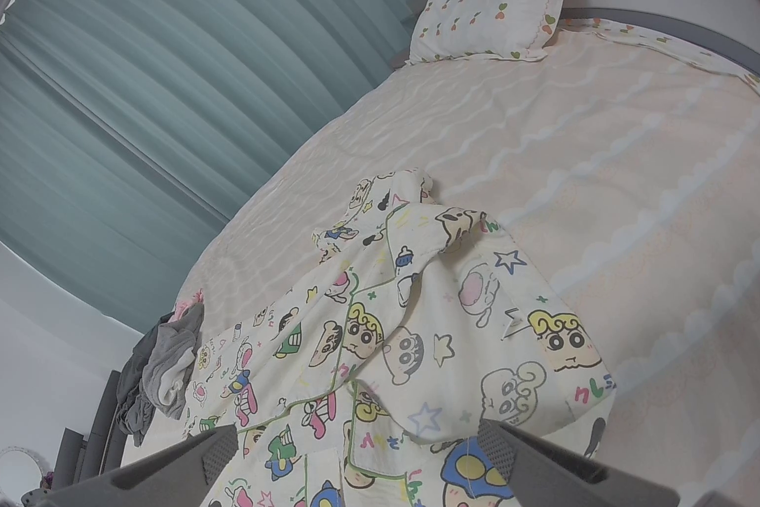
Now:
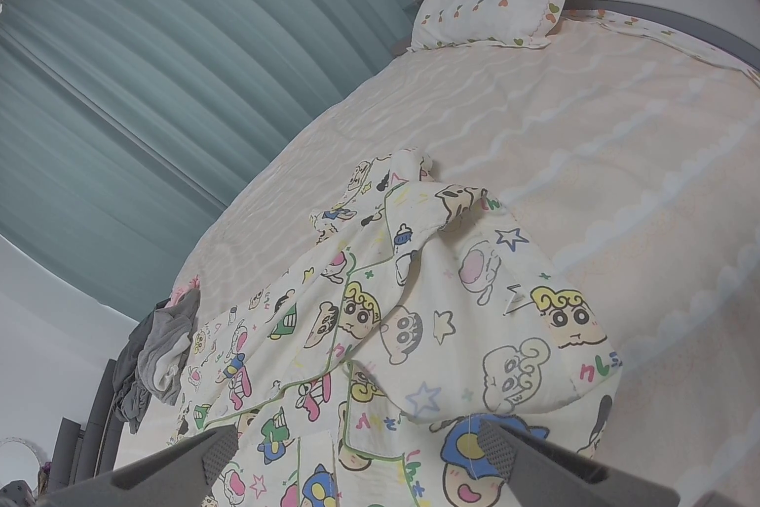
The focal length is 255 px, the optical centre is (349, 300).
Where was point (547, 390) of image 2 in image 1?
[542, 412]
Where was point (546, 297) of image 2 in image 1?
[542, 321]
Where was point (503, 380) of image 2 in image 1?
[500, 402]
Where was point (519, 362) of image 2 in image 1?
[516, 386]
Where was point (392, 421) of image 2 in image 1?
[395, 441]
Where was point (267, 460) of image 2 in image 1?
[275, 477]
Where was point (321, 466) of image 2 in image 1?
[328, 483]
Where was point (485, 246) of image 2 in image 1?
[484, 268]
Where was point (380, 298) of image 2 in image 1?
[382, 319]
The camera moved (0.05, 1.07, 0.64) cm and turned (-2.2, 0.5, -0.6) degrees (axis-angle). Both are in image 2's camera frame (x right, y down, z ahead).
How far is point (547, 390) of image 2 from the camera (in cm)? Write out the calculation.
Match in image 1: (542, 412)
Lens distortion: too large to triangulate
Depth ≈ 10.4 cm
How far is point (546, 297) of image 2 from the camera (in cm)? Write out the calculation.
Match in image 1: (542, 321)
Lens distortion: too large to triangulate
Depth ≈ 13.1 cm
